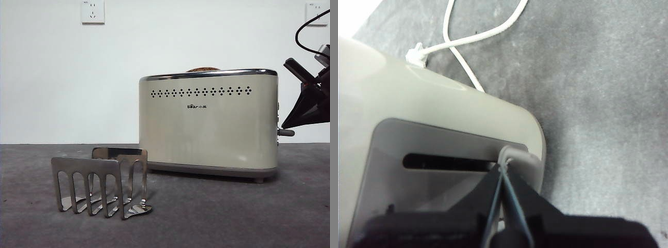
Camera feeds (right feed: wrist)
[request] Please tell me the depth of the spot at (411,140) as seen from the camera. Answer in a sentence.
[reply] That's 10.5 cm.
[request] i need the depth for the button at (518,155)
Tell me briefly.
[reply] Maybe 15.4 cm.
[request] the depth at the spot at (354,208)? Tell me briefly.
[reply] Somewhere near 9.1 cm.
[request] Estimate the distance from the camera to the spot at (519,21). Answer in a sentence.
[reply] It's about 27.8 cm away.
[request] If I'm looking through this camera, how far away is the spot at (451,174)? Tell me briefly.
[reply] 12.3 cm or so.
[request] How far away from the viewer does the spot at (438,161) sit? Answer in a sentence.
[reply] The spot at (438,161) sits about 12.1 cm away.
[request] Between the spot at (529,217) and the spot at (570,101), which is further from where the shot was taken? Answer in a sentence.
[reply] The spot at (570,101) is deeper.
